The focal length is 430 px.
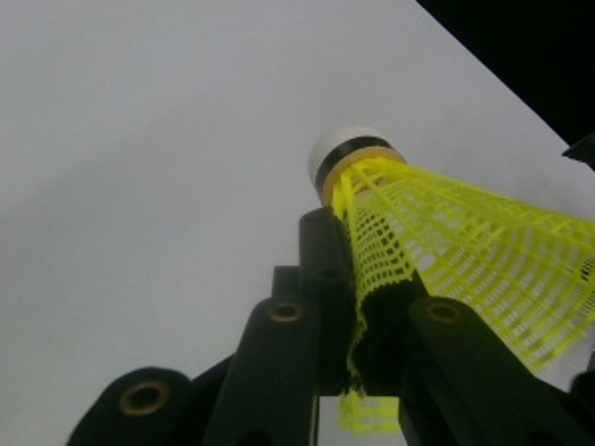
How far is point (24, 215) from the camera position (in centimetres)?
23.4

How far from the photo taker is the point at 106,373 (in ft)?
0.710

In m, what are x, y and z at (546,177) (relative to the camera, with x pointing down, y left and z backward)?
(-0.046, -0.252, -0.432)

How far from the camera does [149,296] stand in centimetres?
24.1

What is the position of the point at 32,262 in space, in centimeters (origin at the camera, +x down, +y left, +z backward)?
(2.1, 13.9, -22.5)

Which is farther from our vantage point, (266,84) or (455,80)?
(455,80)

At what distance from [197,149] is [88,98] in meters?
0.077

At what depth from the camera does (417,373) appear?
0.229 feet

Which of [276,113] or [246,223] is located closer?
[246,223]

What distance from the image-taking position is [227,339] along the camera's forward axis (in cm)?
24.7

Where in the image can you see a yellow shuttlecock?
(461, 248)

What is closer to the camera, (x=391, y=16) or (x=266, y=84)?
(x=266, y=84)

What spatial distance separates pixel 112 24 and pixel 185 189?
0.143 m

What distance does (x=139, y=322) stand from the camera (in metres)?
0.233

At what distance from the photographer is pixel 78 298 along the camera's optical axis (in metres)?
0.226

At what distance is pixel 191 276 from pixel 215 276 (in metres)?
0.014

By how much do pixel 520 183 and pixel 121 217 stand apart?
14.11 inches

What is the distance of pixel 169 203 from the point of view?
27.0 cm
